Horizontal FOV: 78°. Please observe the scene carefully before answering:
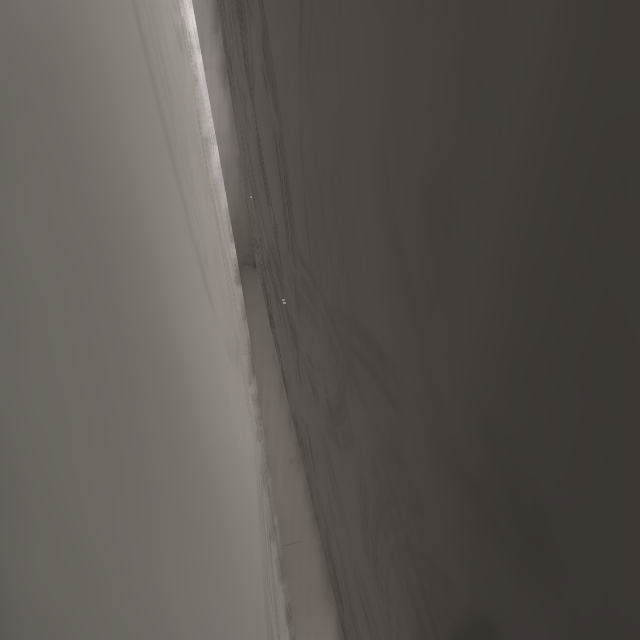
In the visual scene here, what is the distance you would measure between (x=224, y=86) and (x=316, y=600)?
3.17m

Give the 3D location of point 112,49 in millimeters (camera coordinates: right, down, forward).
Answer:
(-68, -89, 130)

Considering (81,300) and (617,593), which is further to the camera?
(617,593)

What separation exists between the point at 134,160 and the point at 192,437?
10.2 centimetres

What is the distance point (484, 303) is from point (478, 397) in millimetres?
62

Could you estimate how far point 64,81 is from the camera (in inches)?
3.23

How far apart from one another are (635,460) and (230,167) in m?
3.42

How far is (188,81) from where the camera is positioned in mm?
548

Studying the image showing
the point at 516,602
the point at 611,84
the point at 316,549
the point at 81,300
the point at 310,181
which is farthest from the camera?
the point at 316,549

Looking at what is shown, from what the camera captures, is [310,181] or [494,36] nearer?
[494,36]

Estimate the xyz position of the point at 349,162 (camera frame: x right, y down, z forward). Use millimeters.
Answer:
(32, -168, 422)

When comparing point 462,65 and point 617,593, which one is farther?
point 462,65

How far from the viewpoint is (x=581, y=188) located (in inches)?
5.90

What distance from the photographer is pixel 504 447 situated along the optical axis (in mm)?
228

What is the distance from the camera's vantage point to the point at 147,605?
79 millimetres

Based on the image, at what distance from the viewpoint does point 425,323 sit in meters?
0.30

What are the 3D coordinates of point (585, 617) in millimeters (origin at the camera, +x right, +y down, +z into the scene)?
(125, 140, 186)

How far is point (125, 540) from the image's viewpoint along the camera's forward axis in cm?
7.3

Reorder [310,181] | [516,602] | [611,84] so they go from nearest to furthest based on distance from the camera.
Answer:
[611,84] → [516,602] → [310,181]

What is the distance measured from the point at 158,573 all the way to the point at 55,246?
0.239 ft

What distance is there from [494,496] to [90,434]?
0.25 meters

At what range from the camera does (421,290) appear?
301 mm

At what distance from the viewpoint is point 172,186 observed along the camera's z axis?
0.21m
